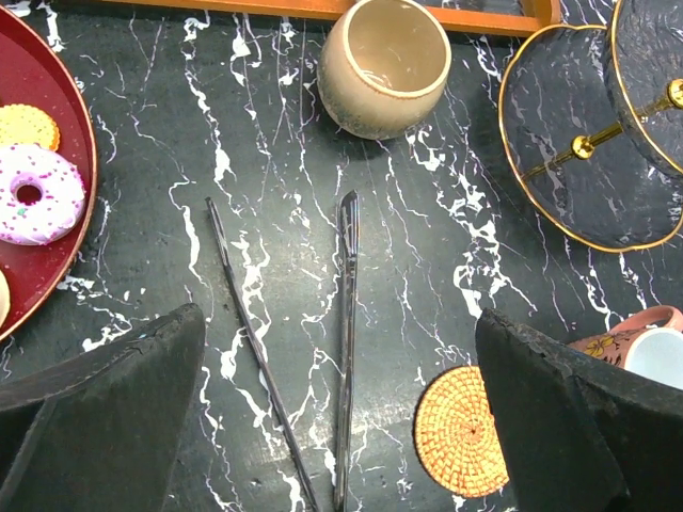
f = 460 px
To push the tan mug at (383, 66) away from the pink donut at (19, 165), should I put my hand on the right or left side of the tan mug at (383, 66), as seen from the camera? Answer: Left
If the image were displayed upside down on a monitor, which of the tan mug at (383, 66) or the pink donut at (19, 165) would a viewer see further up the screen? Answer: The pink donut
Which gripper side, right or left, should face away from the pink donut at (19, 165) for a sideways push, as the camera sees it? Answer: Right
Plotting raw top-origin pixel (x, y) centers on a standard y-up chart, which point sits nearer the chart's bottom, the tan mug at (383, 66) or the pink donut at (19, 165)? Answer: The tan mug
